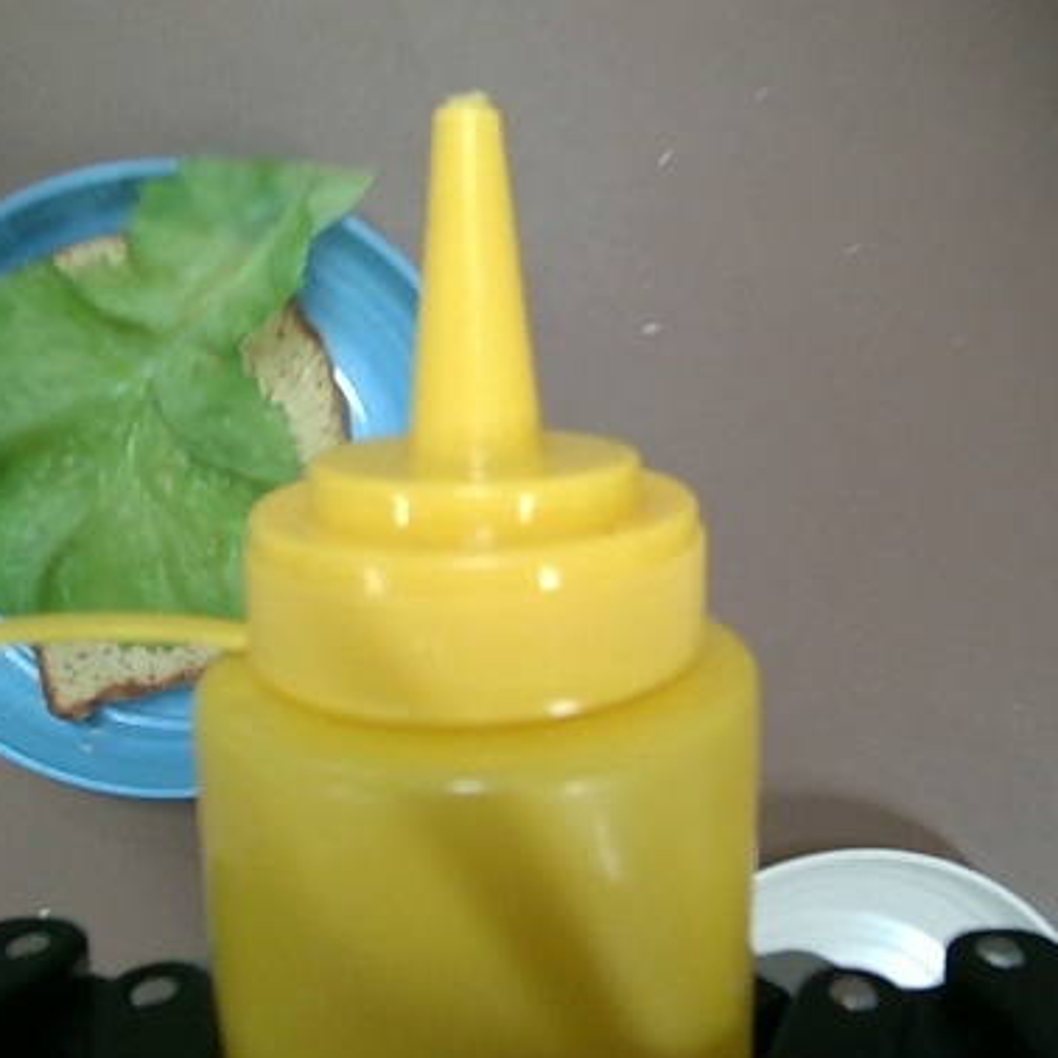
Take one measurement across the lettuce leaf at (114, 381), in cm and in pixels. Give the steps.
True span ≈ 13.7 cm
Edge pixels: (61, 609), (162, 179)
Span in pixels = sqrt((162 - 61)^2 + (609 - 179)^2) = 442 px
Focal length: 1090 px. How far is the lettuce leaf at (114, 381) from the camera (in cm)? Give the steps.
Depth = focal length * true span / span in pixels = 1090 * 13.7 / 442 = 33.8 cm
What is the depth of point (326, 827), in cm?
7.8
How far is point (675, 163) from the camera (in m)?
0.39
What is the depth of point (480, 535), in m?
0.08
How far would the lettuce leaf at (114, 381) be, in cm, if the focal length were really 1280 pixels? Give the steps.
Depth = focal length * true span / span in pixels = 1280 * 13.7 / 442 = 39.7 cm
